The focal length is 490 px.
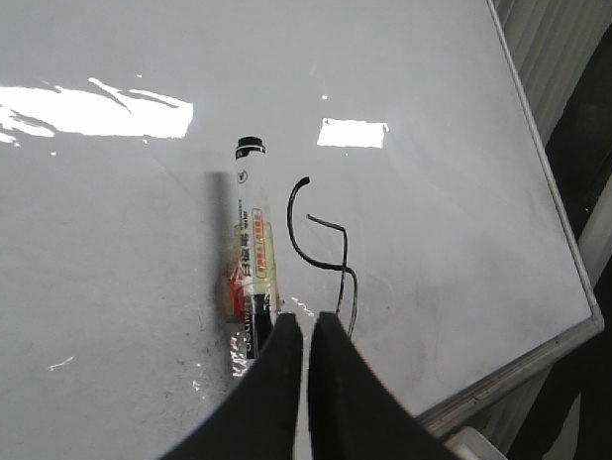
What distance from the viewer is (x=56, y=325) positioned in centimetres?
19.1

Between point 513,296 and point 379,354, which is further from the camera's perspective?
point 513,296

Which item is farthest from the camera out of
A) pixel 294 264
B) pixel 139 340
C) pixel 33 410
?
pixel 294 264

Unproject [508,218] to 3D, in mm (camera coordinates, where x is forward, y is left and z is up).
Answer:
(509, -211, 12)

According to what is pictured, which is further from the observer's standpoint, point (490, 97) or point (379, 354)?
point (490, 97)

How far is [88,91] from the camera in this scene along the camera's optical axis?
0.222m

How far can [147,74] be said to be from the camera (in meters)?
0.246

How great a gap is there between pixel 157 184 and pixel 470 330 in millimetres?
282

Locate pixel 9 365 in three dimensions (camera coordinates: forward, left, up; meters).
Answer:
(0.178, 0.105, -0.048)

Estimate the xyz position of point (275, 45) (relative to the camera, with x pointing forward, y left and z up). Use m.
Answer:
(0.320, 0.020, 0.122)

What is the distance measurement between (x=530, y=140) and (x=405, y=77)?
0.880 feet

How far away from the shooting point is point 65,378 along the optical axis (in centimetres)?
18.9

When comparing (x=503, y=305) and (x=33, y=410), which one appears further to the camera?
(x=503, y=305)

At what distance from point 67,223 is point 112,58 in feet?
0.281

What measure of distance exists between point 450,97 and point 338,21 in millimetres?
164

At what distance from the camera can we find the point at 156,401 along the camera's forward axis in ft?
0.690

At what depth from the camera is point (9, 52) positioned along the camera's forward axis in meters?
0.203

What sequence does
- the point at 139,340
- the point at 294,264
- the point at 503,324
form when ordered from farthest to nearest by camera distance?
the point at 503,324 > the point at 294,264 > the point at 139,340

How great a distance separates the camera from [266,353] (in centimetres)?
9.2

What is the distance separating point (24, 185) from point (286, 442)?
0.174 metres

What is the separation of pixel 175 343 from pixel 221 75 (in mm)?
152

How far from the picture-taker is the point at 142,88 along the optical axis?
242mm

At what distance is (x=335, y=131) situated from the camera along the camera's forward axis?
0.342 metres
